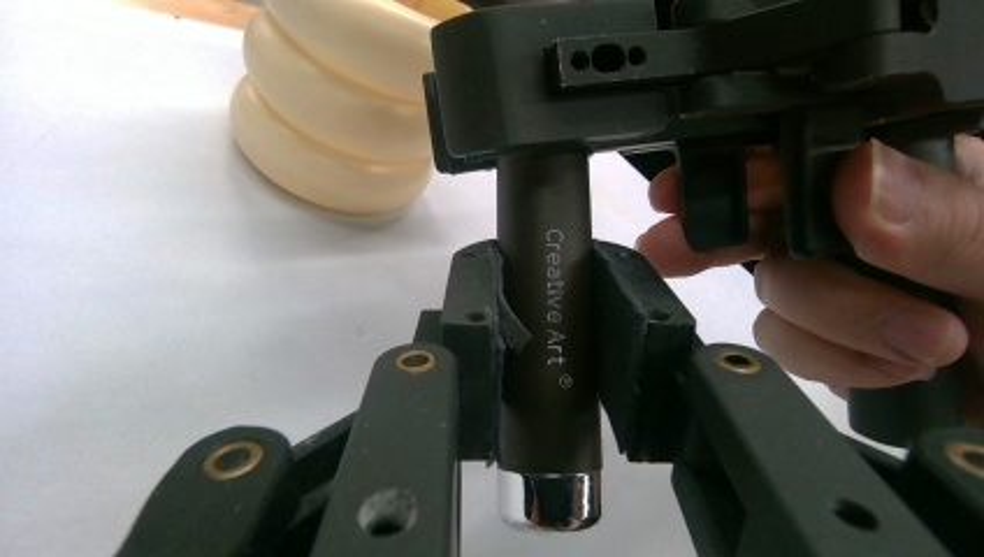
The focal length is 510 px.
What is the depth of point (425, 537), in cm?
4.5
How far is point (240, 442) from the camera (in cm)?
6.0
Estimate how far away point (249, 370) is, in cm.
16.7
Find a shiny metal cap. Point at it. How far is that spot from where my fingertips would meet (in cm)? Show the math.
Where the fingertips would meet: at (537, 287), depth ≈ 11.2 cm
Shiny metal cap: at (548, 502), depth ≈ 8.4 cm
Forward = object depth − fingertip depth = 8.4 − 11.2 = -2.8 cm
Right of the fingertips ≈ 0.0 cm
Down from the fingertips ≈ 3.5 cm
Straight-line distance = √(forward² + right² + down²) = √((-2.8)² + 0.0² + 3.5²) = 4.5 cm
